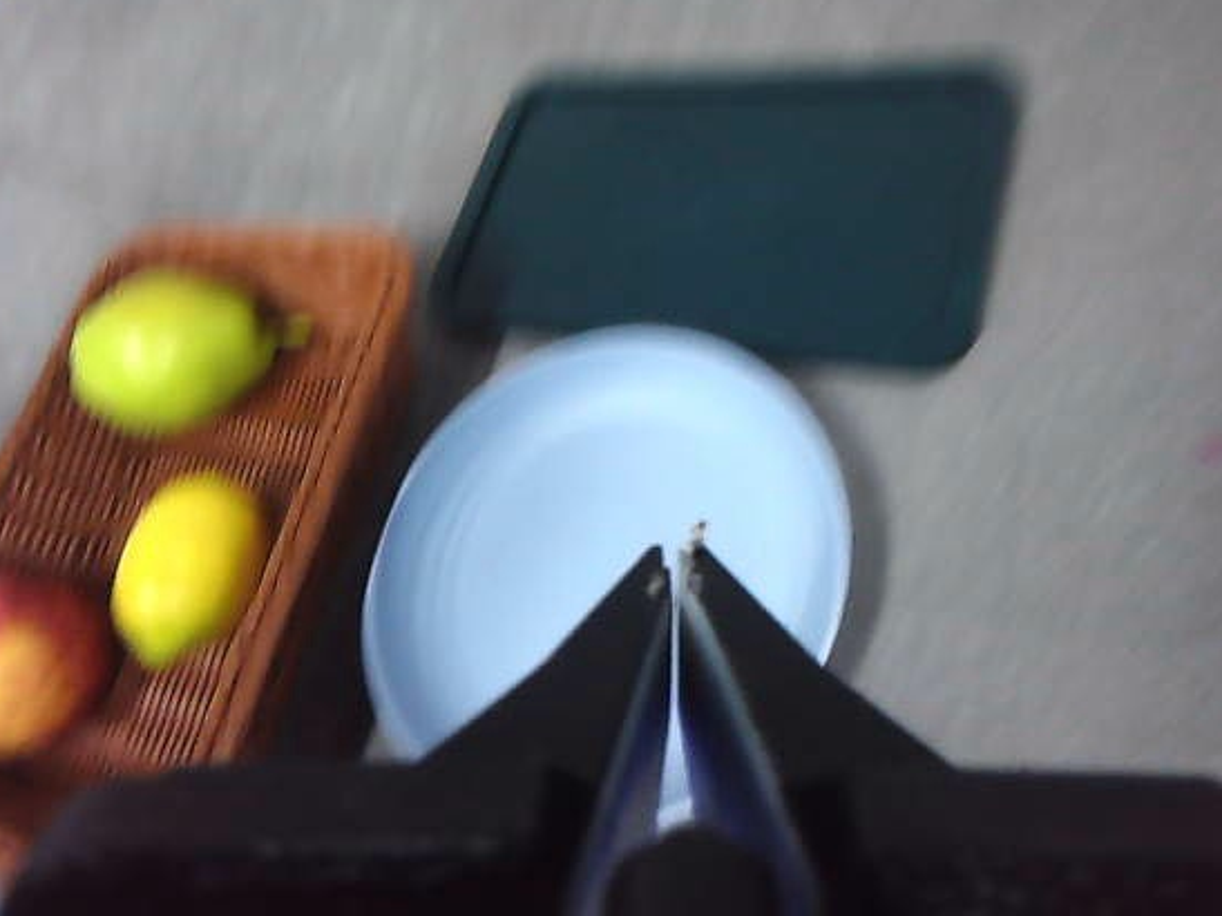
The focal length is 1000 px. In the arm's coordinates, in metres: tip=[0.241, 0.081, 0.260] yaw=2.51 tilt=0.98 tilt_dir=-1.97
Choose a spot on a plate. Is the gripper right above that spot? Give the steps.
Plate: pixel (631, 434)
Spot straight below the gripper: (919, 871)
Gap right in the picture ≈ -0.102 m
Gap up in the picture ≈ 0.171 m
Picture right, in the arm's axes = (cos(yaw), sin(yaw)) = (cos(2.51), sin(2.51)) = (-0.807, 0.590)
Picture up, in the arm's axes = (-sin(yaw), cos(yaw)) = (-0.590, -0.807)
Move = gap right × picture right + gap up × picture up = -0.102 × (-0.807, 0.590) + 0.171 × (-0.590, -0.807) = (-0.019, -0.198) m
Goal = tip + move = (0.241, 0.081) + (-0.019, -0.198) = (0.222, -0.117) m
Distance to move = √((-0.019)² + (-0.198)²) = 0.199 m
Lined up (within 0.02 m)? 0.199 ≥ 0.02, so no
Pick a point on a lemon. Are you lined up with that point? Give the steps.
Lemon: pixel (191, 568)
Spot straight below the gripper: (919, 871)
Gap right in the picture ≈ -0.278 m
Gap up in the picture ≈ 0.114 m
Picture right, in the arm's axes = (cos(yaw), sin(yaw)) = (cos(2.51), sin(2.51)) = (-0.807, 0.590)
Picture up, in the arm's axes = (-sin(yaw), cos(yaw)) = (-0.590, -0.807)
Move = gap right × picture right + gap up × picture up = -0.278 × (-0.807, 0.590) + 0.114 × (-0.590, -0.807) = (0.157, -0.256) m
Goal = tip + move = (0.241, 0.081) + (0.157, -0.256) = (0.398, -0.175) m
Distance to move = √(0.157² + (-0.256)²) = 0.300 m
Lined up (within 0.02 m)? 0.300 ≥ 0.02, so no
